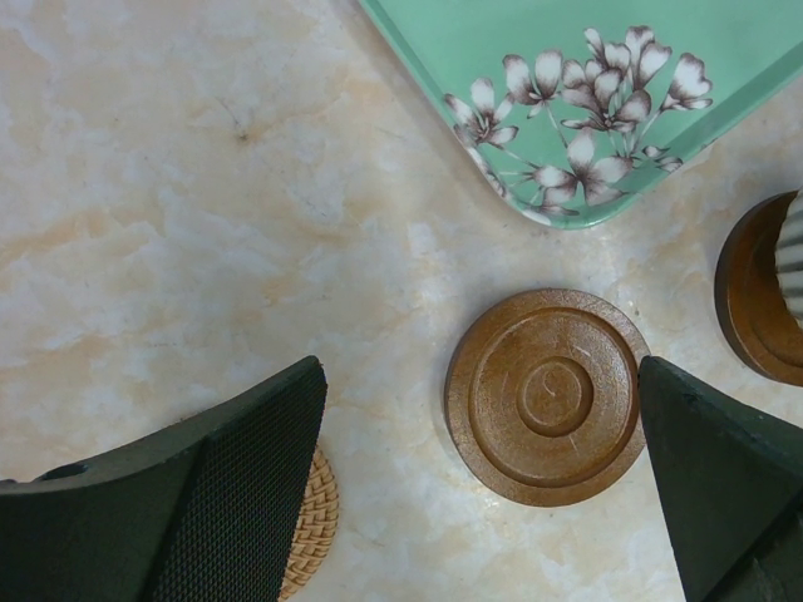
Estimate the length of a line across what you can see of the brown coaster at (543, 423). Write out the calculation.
True span ≈ 10.7 cm
Opposite edges: (541, 506), (550, 290)
Span in the image = sqrt((550 - 541)^2 + (506 - 290)^2) = 216 px
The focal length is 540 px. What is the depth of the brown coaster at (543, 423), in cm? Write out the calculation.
Depth = focal length * true span / span in the image = 540 * 10.7 / 216 = 26.8 cm
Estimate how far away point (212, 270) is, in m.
0.25
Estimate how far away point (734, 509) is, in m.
0.09
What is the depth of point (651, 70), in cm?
28.0
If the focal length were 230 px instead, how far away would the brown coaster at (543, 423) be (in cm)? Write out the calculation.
Depth = focal length * true span / span in the image = 230 * 10.7 / 216 = 11.4 cm
